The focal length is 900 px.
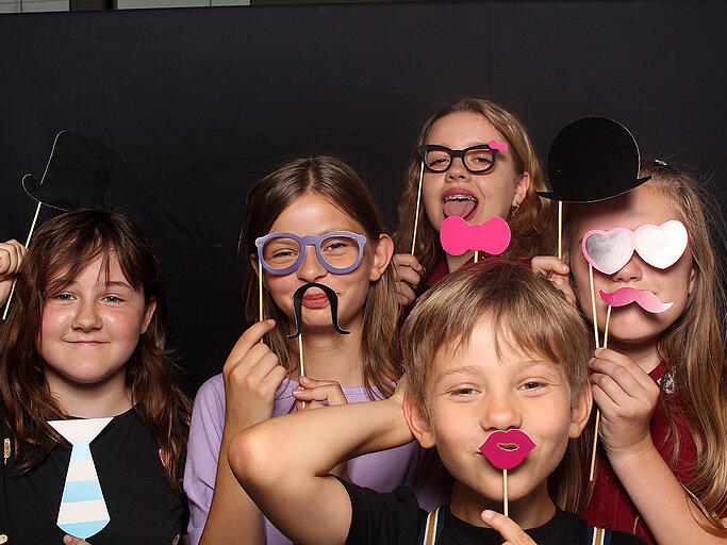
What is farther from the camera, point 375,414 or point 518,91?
point 518,91

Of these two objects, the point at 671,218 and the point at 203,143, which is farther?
the point at 203,143

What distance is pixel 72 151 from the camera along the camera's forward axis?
6.41 feet

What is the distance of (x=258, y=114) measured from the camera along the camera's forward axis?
2.71 m

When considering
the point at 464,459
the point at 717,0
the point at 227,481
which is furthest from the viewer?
the point at 717,0

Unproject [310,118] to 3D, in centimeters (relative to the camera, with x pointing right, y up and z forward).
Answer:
(-16, 46, 270)

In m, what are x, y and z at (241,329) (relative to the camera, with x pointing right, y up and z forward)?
(-0.38, -0.18, 2.79)

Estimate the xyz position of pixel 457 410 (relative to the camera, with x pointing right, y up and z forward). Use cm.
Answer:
(14, -20, 131)

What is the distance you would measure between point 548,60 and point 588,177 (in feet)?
3.48

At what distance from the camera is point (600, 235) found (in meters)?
1.65

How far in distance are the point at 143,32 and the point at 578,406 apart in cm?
184

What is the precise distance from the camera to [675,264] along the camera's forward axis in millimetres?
1661

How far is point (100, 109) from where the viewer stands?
2.69 meters

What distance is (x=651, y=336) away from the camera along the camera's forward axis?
167cm

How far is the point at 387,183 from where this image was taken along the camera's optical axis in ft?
8.94

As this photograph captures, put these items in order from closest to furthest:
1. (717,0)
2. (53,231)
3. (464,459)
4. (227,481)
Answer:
(464,459), (227,481), (53,231), (717,0)

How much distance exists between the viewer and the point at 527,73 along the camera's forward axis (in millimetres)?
2621

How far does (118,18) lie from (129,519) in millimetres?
1528

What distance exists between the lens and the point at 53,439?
1845 millimetres

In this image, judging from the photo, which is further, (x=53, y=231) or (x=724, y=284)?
(x=724, y=284)

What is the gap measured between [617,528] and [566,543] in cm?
28

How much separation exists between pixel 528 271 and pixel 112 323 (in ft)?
2.92

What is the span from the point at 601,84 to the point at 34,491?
1854 mm
